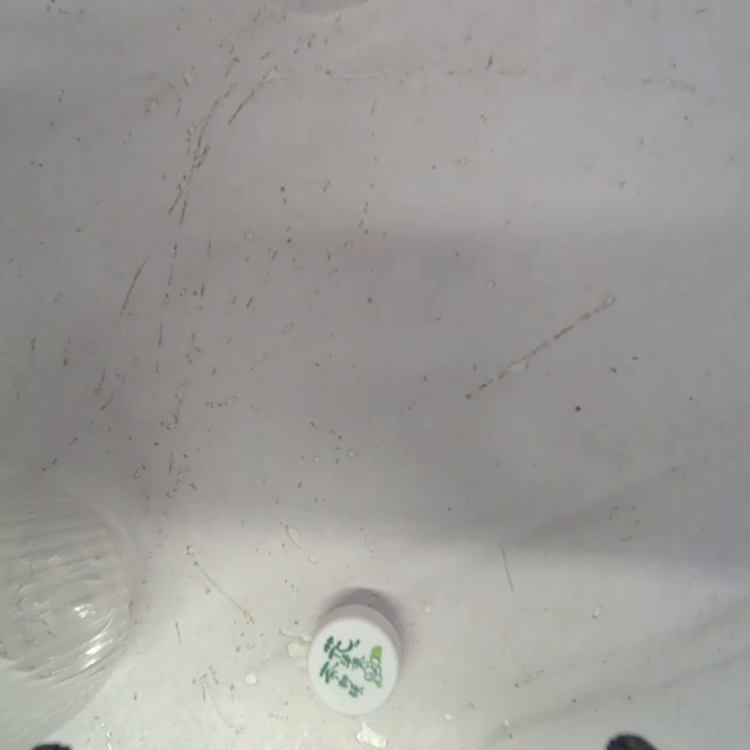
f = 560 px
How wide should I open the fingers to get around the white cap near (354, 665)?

2.9 centimeters.

